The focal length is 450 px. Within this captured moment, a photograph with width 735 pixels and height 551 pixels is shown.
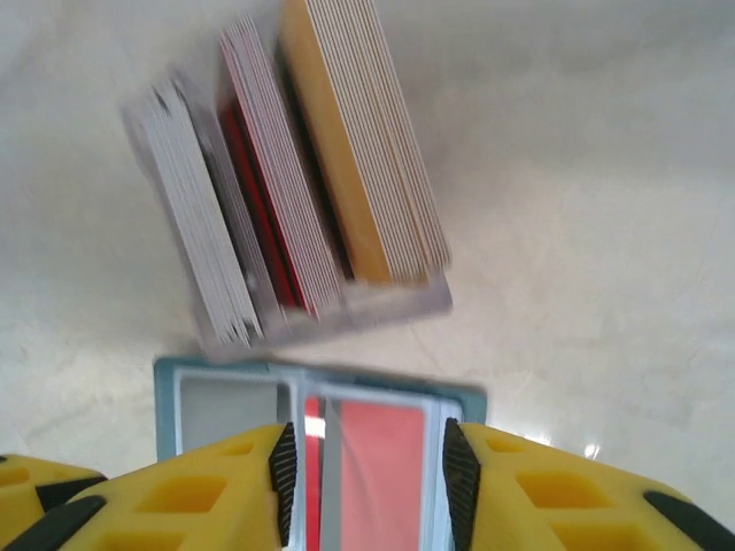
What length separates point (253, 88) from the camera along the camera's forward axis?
13.0cm

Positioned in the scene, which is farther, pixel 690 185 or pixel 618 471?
pixel 690 185

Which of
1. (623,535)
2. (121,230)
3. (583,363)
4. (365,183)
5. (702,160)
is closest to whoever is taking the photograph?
(623,535)

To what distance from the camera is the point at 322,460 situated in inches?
8.22

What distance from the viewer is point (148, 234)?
0.226 meters

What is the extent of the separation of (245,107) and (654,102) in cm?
14.3

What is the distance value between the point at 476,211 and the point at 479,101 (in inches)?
1.69

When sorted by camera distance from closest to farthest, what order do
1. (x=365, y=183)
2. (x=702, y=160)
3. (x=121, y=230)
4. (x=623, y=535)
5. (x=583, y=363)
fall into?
(x=623, y=535) < (x=365, y=183) < (x=702, y=160) < (x=583, y=363) < (x=121, y=230)

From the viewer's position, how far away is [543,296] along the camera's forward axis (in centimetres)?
18.2

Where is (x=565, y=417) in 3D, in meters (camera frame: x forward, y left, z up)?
(0.187, -0.085, -0.058)

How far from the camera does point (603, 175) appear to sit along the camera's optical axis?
169 mm

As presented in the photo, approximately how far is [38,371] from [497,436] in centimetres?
28.0

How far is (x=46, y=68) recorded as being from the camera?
226 millimetres

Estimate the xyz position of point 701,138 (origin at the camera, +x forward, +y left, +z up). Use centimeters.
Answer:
(15.9, -12.1, 4.9)

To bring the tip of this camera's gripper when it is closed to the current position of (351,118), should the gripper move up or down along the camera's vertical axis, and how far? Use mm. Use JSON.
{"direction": "up", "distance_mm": 75}

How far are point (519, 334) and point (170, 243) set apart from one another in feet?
0.556

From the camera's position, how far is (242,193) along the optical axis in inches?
6.07

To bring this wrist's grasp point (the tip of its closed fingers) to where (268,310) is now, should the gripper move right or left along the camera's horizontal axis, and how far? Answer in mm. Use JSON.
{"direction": "left", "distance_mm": 35}

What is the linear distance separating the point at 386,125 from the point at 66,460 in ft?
0.923

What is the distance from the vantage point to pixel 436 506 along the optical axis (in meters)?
0.198

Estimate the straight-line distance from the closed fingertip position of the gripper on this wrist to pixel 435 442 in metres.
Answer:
0.113

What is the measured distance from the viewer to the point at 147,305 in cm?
23.3

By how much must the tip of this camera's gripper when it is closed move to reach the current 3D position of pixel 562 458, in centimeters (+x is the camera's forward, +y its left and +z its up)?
(-2.1, -3.0, 0.6)

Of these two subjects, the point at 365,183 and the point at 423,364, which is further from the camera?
the point at 423,364

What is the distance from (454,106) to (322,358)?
4.89 inches

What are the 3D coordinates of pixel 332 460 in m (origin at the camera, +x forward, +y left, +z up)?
(0.208, 0.014, -0.085)

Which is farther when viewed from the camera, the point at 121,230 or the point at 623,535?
the point at 121,230
